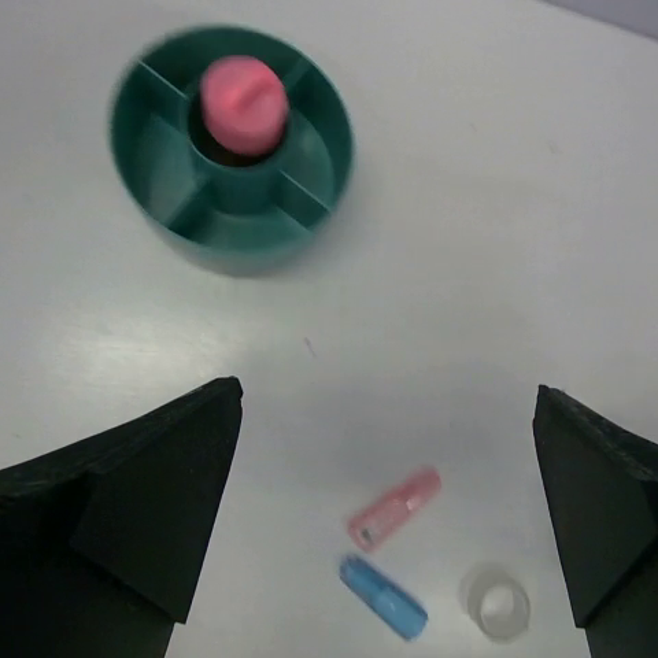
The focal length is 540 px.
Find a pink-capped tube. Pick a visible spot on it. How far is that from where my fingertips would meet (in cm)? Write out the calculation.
Where the fingertips would meet: pixel (383, 394), depth ≈ 14.9 cm
Pink-capped tube: pixel (373, 524), depth ≈ 42.6 cm
Ahead = object depth − fingertip depth = 42.6 − 14.9 = 27.7 cm
Right of the fingertips ≈ -2.0 cm
Down from the fingertips ≈ 13.4 cm
Distance = √(ahead² + right² + down²) = √(27.7² + (-2.0)² + 13.4²) = 30.8 cm
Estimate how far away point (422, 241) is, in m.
0.47
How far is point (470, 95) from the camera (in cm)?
49.4
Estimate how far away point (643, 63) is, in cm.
55.7
